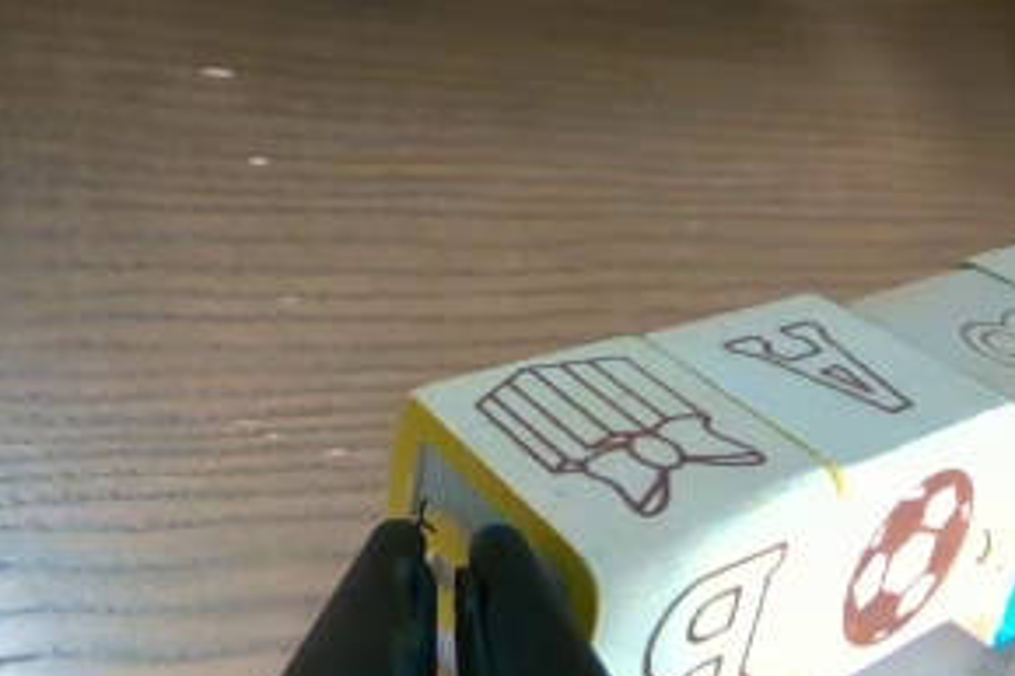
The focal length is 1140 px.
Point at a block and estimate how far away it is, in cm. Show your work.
Pixel: (579, 443)
Edges: (450, 381), (795, 651)
Size in pixels = sqrt((795 - 450)^2 + (651 - 381)^2) = 438 px
Actual size ≈ 4.0 cm
Distance from the camera = focal length * actual size / size in pixels = 1140 * 4.0 / 438 = 10.4 cm
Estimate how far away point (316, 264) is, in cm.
22.0
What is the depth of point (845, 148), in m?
0.293
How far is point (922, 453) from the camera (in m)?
0.106
